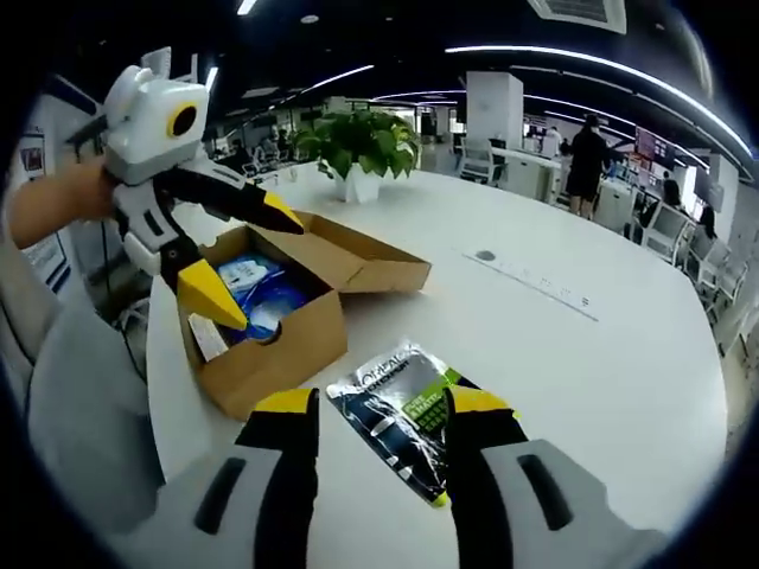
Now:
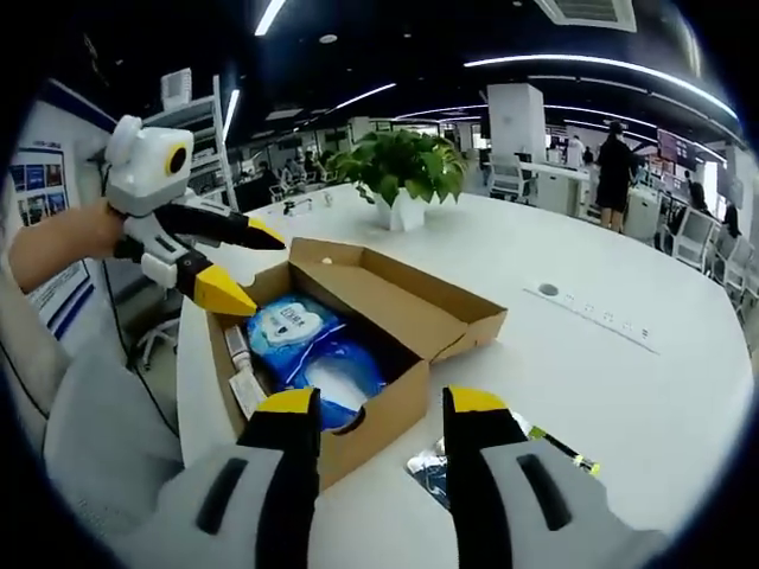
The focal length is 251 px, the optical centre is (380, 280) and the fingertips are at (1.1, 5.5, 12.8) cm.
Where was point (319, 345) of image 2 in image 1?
[262, 288]
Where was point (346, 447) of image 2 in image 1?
[265, 358]
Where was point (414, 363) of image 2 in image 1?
[325, 292]
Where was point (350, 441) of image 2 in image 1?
[268, 352]
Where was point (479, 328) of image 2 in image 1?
[390, 271]
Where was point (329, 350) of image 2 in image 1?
[271, 295]
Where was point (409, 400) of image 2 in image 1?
[327, 331]
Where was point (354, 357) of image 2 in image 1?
[289, 298]
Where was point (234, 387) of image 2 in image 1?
[191, 322]
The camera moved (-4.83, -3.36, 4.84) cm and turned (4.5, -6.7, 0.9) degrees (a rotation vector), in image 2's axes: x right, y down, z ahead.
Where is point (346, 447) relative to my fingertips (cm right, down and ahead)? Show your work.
In image 1: (265, 358)
Lens distortion: too large to triangulate
Estimated depth ≈ 15.2 cm
Right of the camera ≈ -2.5 cm
Down from the camera ≈ 12.2 cm
From the fingertips = (right, down, depth) − fingertips = (-2.5, 12.2, 15.2) − (1.1, 5.5, 12.8) = (-3.6, 6.7, 2.4) cm
Would closing now pinch that exact spot? no
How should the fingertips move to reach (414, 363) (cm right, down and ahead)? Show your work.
In image 1: (325, 292)
Lens distortion: small
Without the rotation = (325, 292) rotated by (-4.5, 6.7, -0.9) degrees = (355, 312)
Shift in x = 355 − 414 = -59 px
Pixels from centre = 355 − 380 = -25 px
Depth = (focal length × move right − pixels from centre × move ahead) ÷ shift = (251 × (-4.83) − (-25) × 4.84) ÷ (-59) = (-1212.33 − (-121)) ÷ (-59) = -1091.33 ÷ (-59) = 18.5 cm
Right of the camera ≈ 2.6 cm
Down from the camera ≈ 6.4 cm
From the fingertips = (right, down, depth) − fingertips = (2.6, 6.4, 18.5) − (1.1, 5.5, 12.8) = (1.5, 0.9, 5.7) cm
Would closing now pinch that exact spot? no
